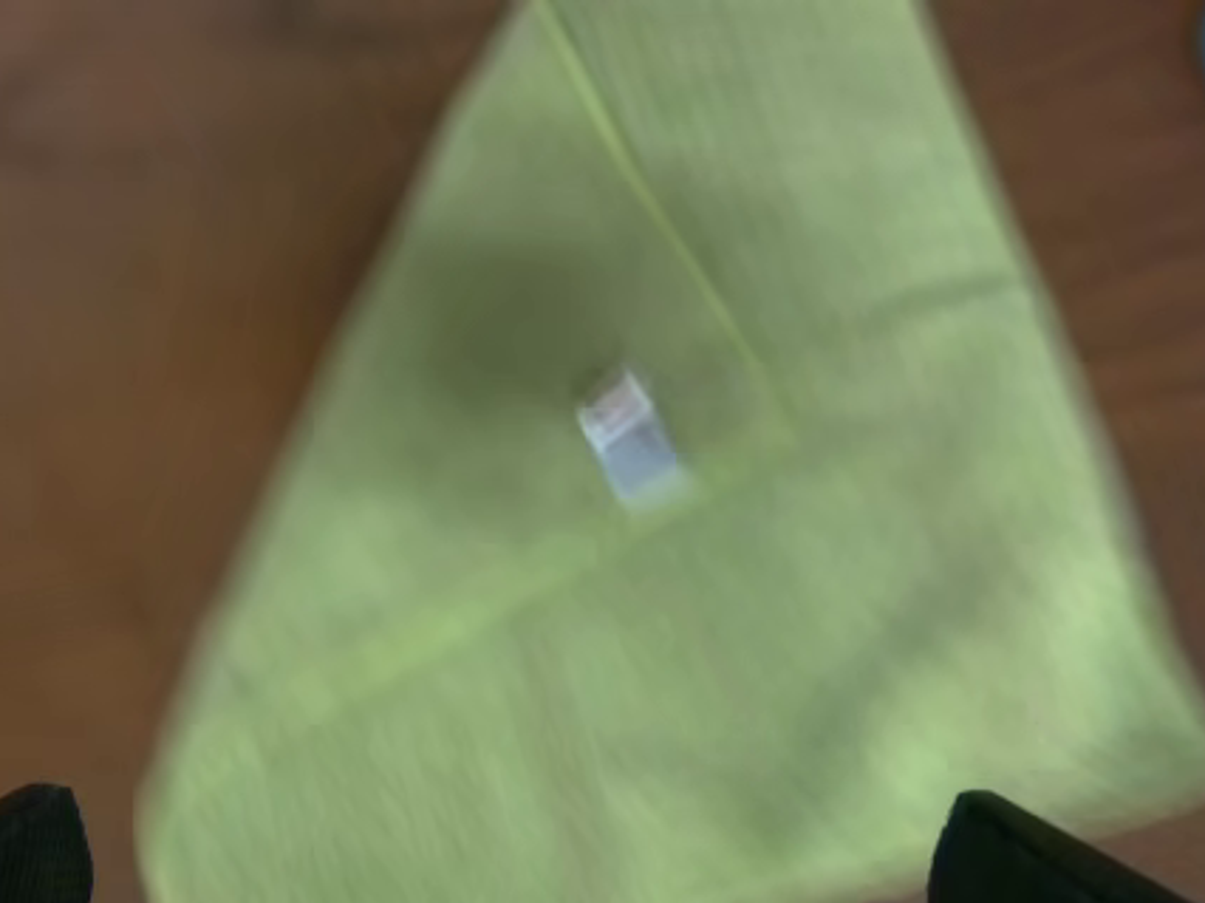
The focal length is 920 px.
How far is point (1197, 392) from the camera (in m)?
0.27
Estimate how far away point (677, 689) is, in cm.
26.5
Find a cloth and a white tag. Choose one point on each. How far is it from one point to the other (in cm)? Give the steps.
Cloth: at (581, 734), depth ~ 26.5 cm
White tag: at (623, 428), depth ~ 28.1 cm
Difference in the image plane ~ 9.0 cm
Depth difference = 28.1 - 26.5 = 1.6 cm
Total distance = sqrt(difference in the image plane**2 + depth difference**2) = sqrt(9.0**2 + 1.6**2) = 9.1 cm
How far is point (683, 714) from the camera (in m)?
0.26
